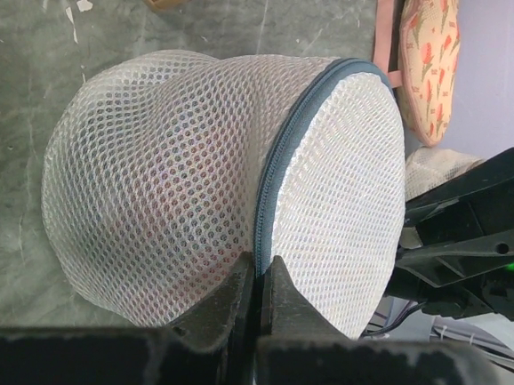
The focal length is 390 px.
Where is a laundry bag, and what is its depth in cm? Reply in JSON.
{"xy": [219, 158], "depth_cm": 14.2}
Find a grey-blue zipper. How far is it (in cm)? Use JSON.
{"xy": [345, 67], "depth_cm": 14.7}
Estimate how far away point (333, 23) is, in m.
0.41
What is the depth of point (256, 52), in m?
0.32
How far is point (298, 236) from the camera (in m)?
0.16
